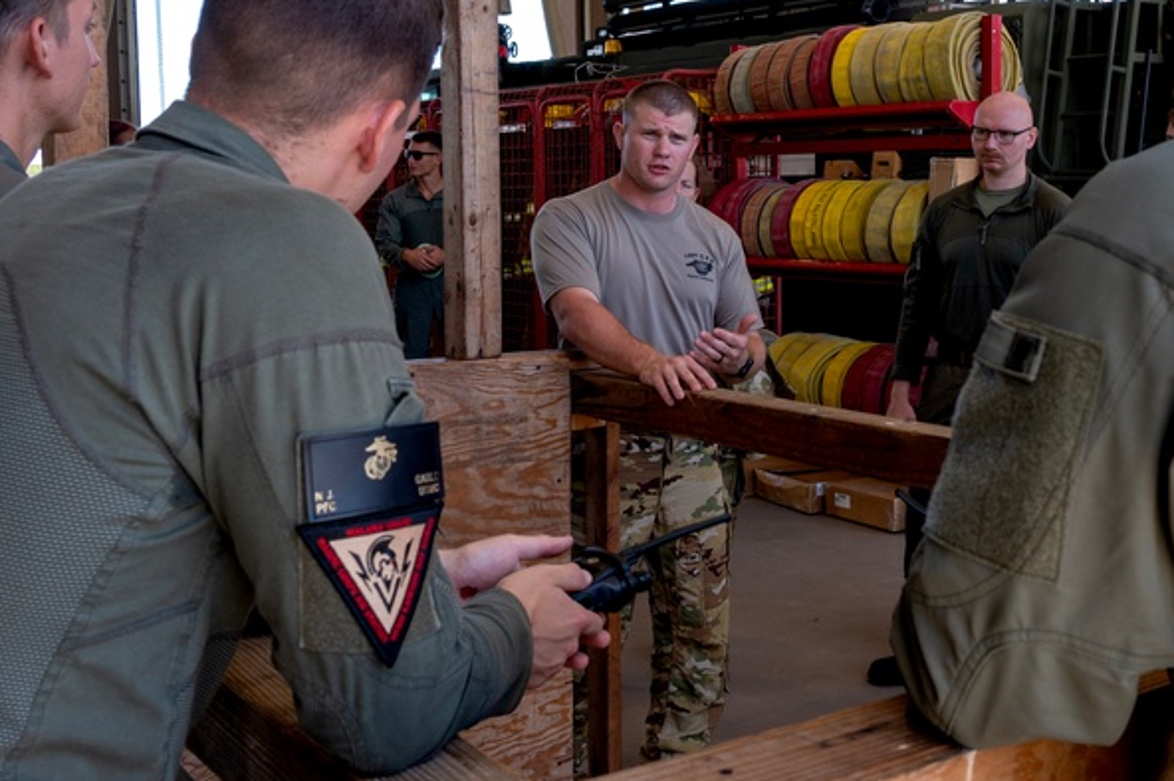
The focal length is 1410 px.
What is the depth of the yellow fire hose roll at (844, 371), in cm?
766.8
